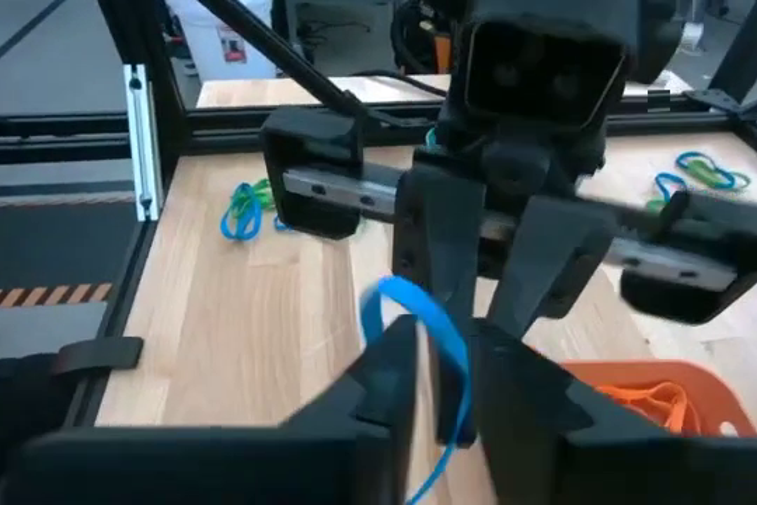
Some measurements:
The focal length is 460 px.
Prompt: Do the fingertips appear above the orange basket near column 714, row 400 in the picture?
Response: yes

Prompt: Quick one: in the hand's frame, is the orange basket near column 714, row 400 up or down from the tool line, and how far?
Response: 0.132 m down

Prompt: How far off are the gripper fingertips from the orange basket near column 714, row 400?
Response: around 0.269 m

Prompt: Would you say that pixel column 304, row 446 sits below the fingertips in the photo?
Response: yes

